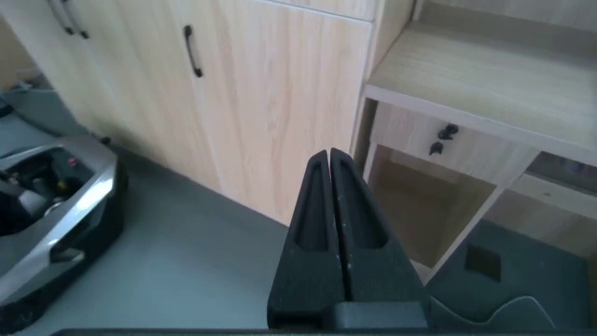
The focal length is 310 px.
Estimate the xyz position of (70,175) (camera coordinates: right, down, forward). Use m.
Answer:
(-0.729, -0.003, 0.951)

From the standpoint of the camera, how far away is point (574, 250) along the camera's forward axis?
3.659 ft

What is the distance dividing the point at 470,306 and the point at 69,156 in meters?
1.396

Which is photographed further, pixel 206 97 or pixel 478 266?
pixel 478 266

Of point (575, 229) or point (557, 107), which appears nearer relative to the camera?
point (557, 107)

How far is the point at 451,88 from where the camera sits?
57.9cm

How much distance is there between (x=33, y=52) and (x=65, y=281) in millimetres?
770

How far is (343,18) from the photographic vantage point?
0.515m

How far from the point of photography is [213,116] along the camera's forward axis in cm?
83.4

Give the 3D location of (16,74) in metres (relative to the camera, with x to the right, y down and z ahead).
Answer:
(-1.353, -0.485, 1.428)

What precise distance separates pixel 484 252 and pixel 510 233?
0.513 feet

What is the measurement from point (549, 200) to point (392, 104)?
0.359 metres

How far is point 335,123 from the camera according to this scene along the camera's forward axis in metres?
0.675

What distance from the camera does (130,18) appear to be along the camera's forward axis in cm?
72.1

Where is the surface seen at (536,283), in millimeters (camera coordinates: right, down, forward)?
(806, 366, 1033)

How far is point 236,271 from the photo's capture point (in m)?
1.012

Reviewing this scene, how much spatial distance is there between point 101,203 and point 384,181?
0.965m

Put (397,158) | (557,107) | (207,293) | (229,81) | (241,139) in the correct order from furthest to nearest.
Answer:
(397,158)
(207,293)
(241,139)
(229,81)
(557,107)

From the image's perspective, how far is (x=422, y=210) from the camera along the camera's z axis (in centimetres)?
107.7

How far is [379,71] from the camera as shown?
610 millimetres

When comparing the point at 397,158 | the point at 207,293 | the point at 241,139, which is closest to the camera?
the point at 241,139

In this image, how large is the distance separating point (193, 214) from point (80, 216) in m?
0.352

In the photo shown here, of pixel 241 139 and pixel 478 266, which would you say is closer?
pixel 241 139
